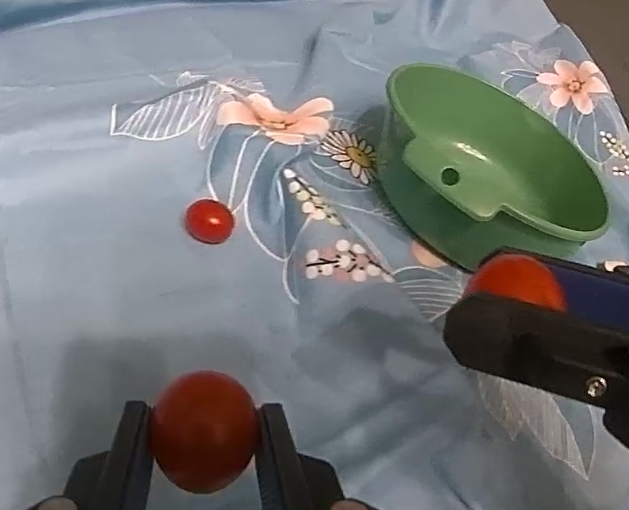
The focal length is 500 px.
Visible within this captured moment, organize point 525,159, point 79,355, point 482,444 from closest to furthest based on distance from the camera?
point 79,355 < point 482,444 < point 525,159

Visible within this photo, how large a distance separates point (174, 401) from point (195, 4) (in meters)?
0.581

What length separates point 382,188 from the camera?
1.255ft

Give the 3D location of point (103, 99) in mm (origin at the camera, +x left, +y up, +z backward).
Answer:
(163, 129, -356)

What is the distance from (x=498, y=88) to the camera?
426mm

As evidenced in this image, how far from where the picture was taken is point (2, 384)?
0.635ft

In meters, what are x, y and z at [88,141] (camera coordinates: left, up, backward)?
(0.147, 0.079, -0.299)

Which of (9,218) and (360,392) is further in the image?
(9,218)

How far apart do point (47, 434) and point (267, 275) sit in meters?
0.153

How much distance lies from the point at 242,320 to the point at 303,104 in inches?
8.50

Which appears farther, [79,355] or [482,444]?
[482,444]

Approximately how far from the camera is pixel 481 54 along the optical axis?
692 mm

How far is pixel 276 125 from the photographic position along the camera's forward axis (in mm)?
372

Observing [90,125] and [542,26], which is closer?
[90,125]

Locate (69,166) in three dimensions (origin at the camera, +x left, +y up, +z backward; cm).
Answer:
(15.7, 6.1, -29.1)

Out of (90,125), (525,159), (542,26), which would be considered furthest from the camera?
(542,26)

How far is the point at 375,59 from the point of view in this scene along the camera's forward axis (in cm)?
56.9

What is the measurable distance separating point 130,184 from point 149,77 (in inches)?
5.97

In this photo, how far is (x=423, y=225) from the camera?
33.8 centimetres

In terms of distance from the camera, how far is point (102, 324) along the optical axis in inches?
9.24

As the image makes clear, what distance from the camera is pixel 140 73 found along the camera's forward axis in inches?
15.87

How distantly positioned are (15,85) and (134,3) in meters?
0.237

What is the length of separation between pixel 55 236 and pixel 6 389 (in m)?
0.103
